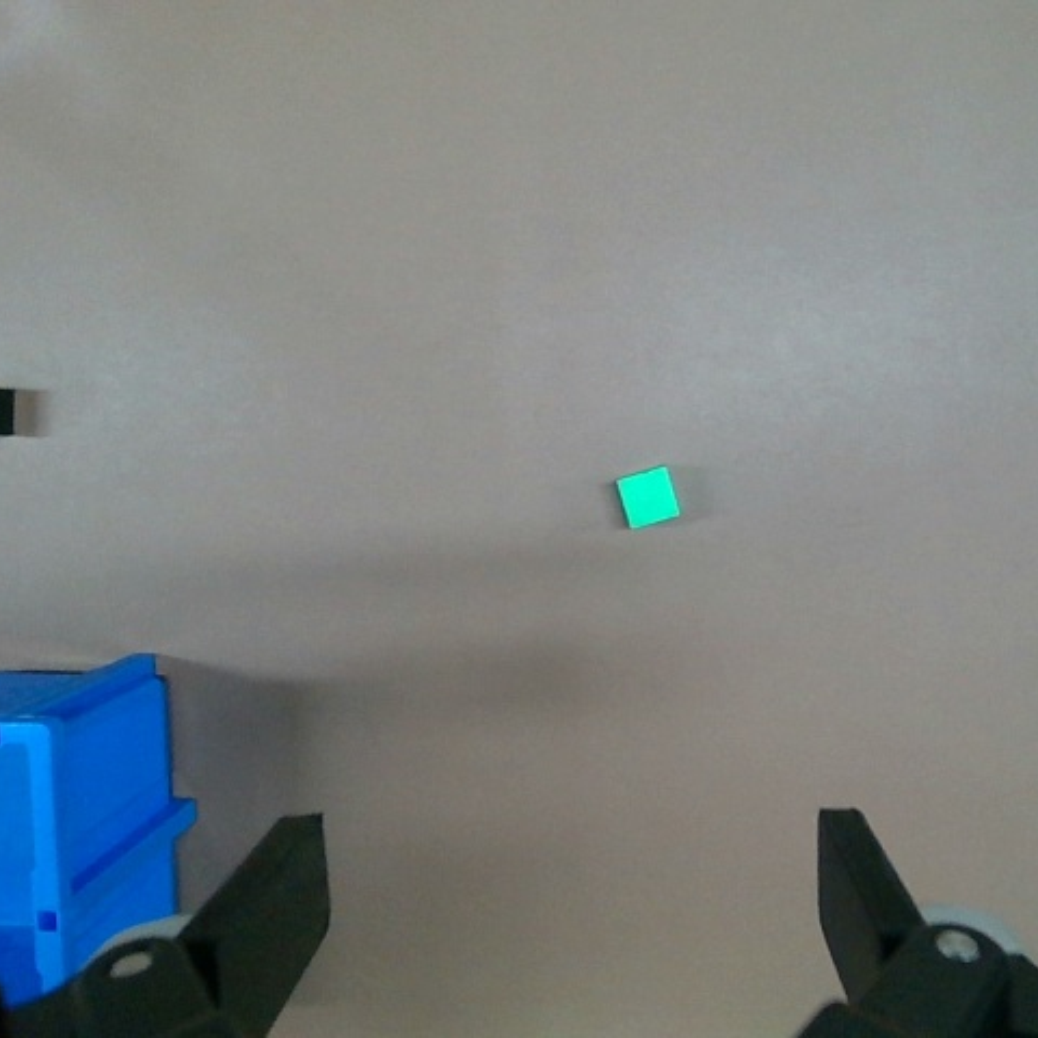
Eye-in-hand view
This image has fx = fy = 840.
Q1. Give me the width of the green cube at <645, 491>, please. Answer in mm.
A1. 37 mm

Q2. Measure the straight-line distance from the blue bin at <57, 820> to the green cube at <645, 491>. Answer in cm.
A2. 41.4 cm

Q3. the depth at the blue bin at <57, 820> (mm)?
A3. 496 mm

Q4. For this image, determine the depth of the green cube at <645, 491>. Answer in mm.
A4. 575 mm

